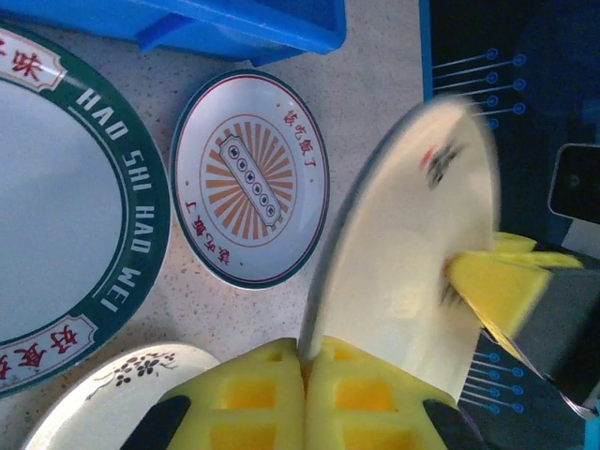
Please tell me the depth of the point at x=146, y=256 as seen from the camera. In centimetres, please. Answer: Approx. 23.3 cm.
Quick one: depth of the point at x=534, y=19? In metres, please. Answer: Approx. 0.542 m.
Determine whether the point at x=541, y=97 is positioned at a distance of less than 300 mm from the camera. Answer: No.
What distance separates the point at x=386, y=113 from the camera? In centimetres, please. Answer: Approx. 50.5 cm.
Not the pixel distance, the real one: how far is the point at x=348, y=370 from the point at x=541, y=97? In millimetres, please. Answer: Approx. 645 mm.
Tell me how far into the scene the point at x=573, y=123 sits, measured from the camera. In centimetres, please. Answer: Approx. 53.8 cm.
